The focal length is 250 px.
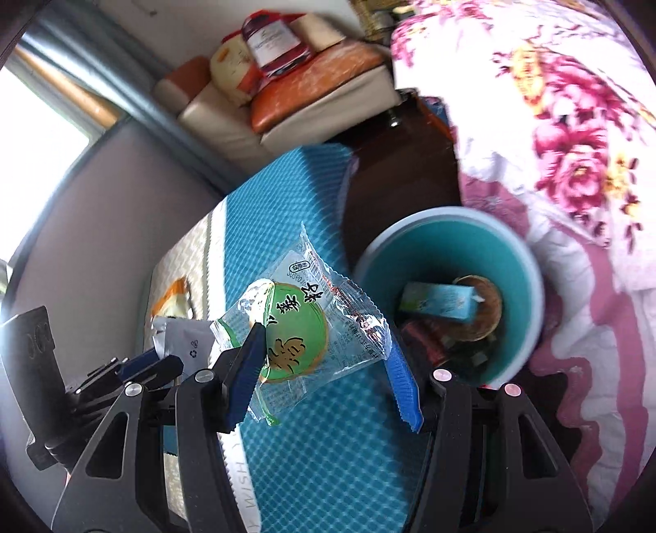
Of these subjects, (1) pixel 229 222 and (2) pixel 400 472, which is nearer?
(2) pixel 400 472

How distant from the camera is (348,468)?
17.3cm

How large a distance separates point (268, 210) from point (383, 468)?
379 mm

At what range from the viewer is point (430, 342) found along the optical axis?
35.6 centimetres

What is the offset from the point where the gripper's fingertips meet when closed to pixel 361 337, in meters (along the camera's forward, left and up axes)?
(-0.021, -0.016, 0.004)

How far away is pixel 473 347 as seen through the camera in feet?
1.211

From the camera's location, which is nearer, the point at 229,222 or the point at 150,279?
the point at 229,222

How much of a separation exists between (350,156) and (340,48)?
901mm

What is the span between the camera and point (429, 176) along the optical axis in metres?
0.909

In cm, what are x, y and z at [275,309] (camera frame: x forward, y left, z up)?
(11.5, 2.2, -2.1)

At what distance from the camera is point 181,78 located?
0.791m

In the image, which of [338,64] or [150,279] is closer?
[150,279]

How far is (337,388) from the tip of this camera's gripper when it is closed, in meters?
0.118

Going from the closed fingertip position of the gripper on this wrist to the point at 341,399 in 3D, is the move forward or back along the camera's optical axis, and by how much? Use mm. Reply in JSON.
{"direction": "forward", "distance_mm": 79}

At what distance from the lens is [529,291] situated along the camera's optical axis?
20.6 centimetres

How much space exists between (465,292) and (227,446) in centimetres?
38.6

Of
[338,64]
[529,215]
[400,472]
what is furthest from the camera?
[338,64]

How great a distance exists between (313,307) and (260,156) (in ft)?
3.692

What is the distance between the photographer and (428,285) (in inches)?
14.65

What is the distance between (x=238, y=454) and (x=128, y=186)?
94.4 centimetres

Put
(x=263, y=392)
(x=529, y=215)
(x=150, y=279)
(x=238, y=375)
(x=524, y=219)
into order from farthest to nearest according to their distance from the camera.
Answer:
(x=150, y=279), (x=524, y=219), (x=529, y=215), (x=263, y=392), (x=238, y=375)

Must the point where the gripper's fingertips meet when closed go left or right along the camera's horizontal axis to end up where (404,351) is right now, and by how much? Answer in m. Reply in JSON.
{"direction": "right", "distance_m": 0.029}

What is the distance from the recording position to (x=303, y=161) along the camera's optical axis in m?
0.413

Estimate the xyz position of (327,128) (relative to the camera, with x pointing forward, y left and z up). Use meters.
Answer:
(1.001, -0.016, 0.605)

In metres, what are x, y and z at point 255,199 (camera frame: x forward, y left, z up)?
(0.439, 0.125, 0.119)

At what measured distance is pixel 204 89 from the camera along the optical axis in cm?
90.9

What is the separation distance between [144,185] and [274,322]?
1.016 metres
